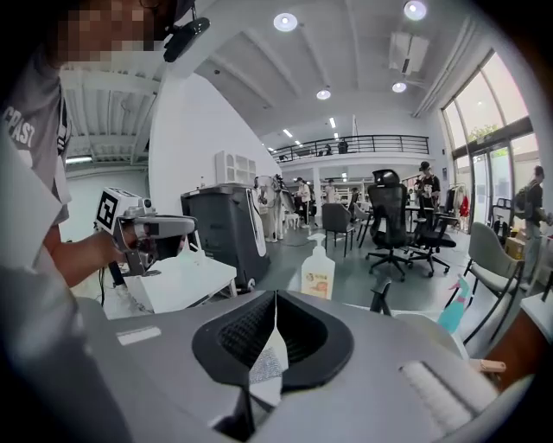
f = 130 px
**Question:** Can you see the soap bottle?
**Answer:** Yes.

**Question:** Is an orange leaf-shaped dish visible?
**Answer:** No.

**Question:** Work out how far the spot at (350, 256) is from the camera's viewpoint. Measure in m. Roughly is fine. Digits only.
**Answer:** 1.8

